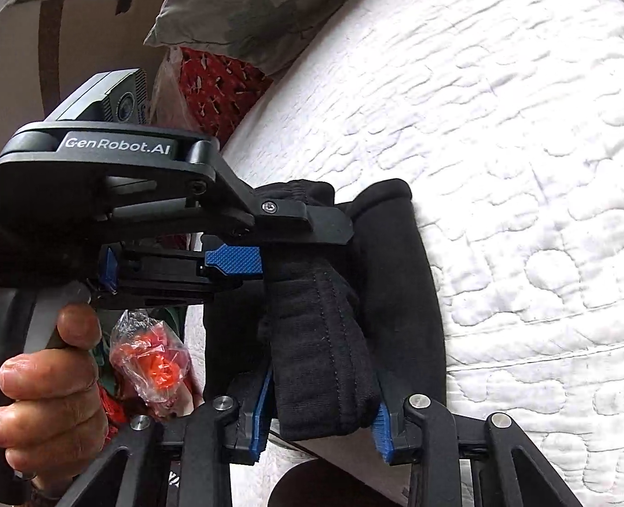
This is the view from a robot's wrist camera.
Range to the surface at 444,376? Roughly 10.8 centimetres
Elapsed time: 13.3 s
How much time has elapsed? 13.3 s
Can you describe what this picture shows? A hand holds a black gripper device with blue pads around a folded black garment, beside a white quilted cover.
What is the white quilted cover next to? The white quilted cover is next to the folded black garment.
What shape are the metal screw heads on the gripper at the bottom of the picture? The screw heads are round.
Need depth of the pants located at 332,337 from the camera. Roughly 9.4 centimetres
